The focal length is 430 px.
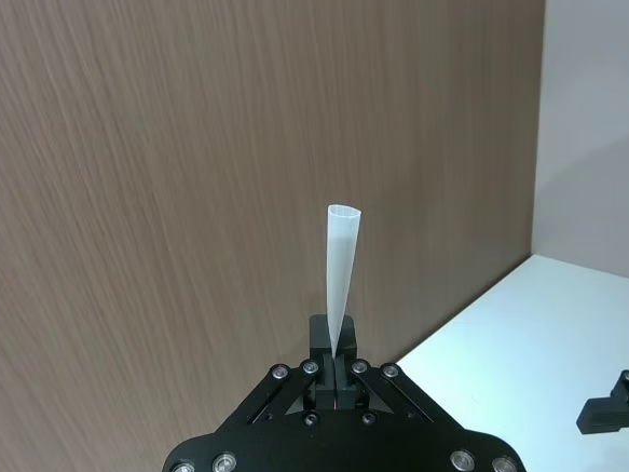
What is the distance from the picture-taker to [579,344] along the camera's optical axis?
510mm

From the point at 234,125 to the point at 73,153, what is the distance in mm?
113

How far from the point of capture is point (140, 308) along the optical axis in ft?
1.01

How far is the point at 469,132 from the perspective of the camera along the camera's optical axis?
1.713 feet

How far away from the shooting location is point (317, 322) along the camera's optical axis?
6.76 inches

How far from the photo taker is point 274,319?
39.3 cm

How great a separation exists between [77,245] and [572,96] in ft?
2.06

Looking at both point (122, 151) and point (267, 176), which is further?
point (267, 176)

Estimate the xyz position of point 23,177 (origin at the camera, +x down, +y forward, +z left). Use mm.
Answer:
(-34, 245, 170)

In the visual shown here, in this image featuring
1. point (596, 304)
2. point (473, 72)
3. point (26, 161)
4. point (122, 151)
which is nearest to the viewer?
point (26, 161)

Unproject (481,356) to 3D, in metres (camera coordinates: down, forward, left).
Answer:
(0.147, 0.514, -0.203)

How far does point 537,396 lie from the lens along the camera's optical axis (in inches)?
17.59

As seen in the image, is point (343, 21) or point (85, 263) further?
point (343, 21)

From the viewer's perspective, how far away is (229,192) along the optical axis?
33.3 centimetres

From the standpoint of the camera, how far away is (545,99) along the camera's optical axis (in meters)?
0.61

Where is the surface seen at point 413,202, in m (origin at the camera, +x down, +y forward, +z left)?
(-0.038, 0.485, -0.113)

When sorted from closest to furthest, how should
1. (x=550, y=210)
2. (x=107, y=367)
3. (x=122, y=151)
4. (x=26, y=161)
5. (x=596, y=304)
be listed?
1. (x=26, y=161)
2. (x=122, y=151)
3. (x=107, y=367)
4. (x=596, y=304)
5. (x=550, y=210)

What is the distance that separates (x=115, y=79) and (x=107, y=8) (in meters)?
0.04

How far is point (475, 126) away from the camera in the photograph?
0.53 m

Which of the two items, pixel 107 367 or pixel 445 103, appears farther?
pixel 445 103

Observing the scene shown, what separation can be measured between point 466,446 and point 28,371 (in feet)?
0.89

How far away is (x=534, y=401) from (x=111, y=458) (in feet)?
1.33

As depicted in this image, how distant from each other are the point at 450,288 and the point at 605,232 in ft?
0.84
